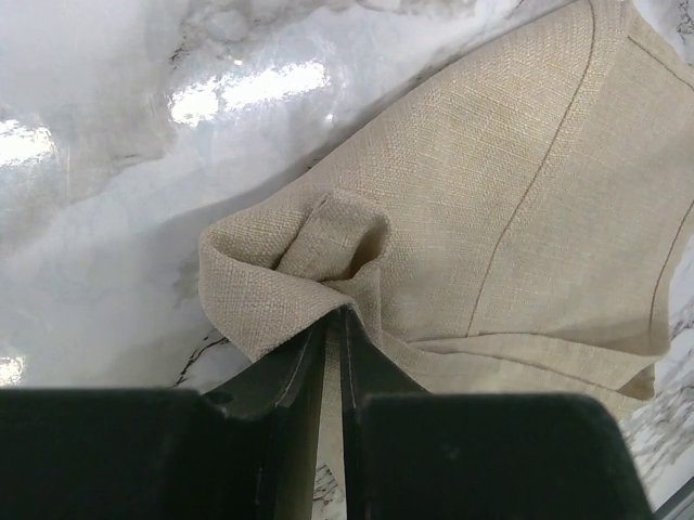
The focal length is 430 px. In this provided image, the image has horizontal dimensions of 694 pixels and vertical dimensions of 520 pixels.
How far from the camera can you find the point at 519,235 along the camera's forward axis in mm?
202

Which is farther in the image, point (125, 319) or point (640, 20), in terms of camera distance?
point (640, 20)

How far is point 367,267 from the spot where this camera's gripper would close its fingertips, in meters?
0.023

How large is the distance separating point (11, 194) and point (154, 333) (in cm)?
5.4

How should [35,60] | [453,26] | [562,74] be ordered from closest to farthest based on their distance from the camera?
1. [35,60]
2. [453,26]
3. [562,74]

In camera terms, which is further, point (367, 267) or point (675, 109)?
point (675, 109)

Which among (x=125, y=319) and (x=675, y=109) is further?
(x=675, y=109)

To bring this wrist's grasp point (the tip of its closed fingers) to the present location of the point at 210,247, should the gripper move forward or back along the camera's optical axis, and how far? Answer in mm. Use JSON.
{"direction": "back", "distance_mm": 25}

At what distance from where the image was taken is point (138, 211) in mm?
123

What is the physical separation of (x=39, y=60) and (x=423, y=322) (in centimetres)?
15.7

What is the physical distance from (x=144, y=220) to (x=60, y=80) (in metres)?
0.040

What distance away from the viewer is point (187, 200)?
12.8 cm

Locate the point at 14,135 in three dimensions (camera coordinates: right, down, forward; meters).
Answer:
(-0.084, -0.032, 0.105)

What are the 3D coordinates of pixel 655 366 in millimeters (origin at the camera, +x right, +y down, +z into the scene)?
(225, 75, 309)

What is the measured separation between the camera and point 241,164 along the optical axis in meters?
0.133

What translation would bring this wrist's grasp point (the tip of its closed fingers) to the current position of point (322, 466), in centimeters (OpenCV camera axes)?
(-0.6, 6.9, 3.5)

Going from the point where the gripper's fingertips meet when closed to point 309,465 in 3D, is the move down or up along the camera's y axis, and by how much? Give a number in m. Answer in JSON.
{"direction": "down", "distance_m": 0.036}

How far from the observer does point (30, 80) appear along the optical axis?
0.104 m

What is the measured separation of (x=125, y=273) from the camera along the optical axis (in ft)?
0.414

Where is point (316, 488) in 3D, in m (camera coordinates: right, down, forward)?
(-0.015, 0.099, 0.187)

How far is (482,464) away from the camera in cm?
3.0

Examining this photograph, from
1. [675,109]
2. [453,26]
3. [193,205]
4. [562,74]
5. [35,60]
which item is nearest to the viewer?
[35,60]

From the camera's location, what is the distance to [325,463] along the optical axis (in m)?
0.182

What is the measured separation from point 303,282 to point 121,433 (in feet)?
0.321

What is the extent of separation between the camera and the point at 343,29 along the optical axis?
13.6 centimetres

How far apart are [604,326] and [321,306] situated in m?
0.222

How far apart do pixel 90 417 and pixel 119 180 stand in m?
0.104
